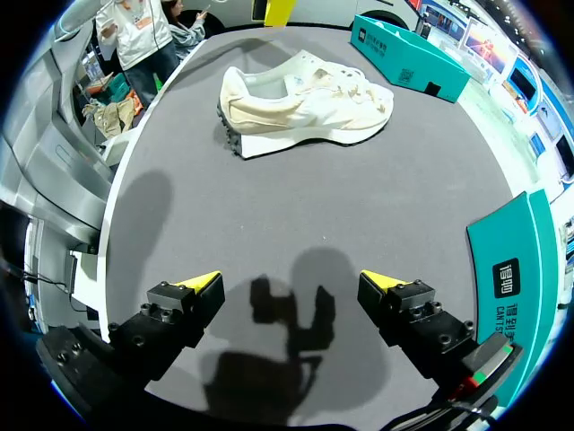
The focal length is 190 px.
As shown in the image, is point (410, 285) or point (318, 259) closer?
point (410, 285)

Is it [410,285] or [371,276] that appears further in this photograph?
[371,276]

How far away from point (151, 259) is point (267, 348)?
0.190 m

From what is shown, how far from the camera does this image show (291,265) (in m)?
0.207

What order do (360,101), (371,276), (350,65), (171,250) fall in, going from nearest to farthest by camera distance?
(371,276) → (171,250) → (360,101) → (350,65)

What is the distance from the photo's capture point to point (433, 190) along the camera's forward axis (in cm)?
24.9

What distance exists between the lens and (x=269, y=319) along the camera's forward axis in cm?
18.1

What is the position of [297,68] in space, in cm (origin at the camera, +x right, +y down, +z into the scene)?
(0.9, -19.5, 21.8)

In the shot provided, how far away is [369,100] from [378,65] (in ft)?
1.112

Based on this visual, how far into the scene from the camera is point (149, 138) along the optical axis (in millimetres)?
296

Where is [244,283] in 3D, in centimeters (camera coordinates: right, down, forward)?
(-5.2, 8.6, 19.7)

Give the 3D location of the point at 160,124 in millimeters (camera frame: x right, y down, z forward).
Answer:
(-283, -178, 312)

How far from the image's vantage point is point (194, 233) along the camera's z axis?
22.0cm

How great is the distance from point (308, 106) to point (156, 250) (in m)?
0.276

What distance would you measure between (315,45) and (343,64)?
0.181 metres

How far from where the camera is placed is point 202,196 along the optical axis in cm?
24.1

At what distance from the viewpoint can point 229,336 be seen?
0.560 ft

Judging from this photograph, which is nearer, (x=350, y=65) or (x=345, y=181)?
(x=345, y=181)

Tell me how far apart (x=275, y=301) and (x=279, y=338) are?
4.5 centimetres

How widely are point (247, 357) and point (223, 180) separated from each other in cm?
23.0

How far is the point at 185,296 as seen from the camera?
0.063m

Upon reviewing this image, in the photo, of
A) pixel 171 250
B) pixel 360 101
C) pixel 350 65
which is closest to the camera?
pixel 171 250

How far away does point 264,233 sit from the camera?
0.221m
